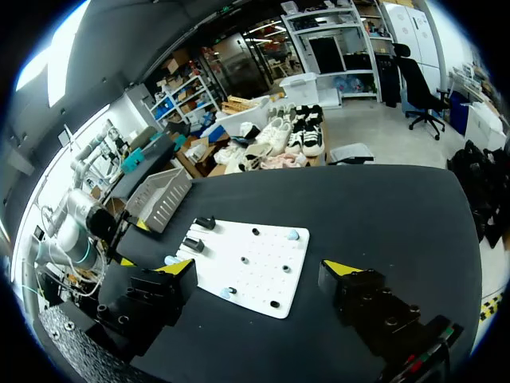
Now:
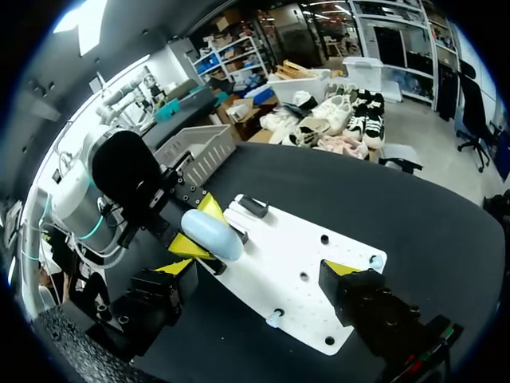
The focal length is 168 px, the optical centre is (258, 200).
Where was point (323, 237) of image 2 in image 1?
[253, 230]
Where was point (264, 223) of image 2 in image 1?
[215, 232]
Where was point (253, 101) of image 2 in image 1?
[208, 140]
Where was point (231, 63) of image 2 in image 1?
[185, 104]
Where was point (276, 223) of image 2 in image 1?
[223, 230]
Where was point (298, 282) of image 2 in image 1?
[242, 266]
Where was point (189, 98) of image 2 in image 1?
[150, 146]
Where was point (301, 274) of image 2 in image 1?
[242, 259]
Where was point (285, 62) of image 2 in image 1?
[229, 98]
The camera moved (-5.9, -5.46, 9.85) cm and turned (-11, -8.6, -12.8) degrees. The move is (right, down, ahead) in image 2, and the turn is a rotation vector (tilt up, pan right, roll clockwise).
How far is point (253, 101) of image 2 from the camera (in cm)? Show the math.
Same point in image 1: (208, 140)
Lens distortion: too large to triangulate
Depth: about 178.3 cm
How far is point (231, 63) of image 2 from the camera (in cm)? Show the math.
Same point in image 1: (185, 104)
Lens distortion: too large to triangulate
Depth: about 282.9 cm
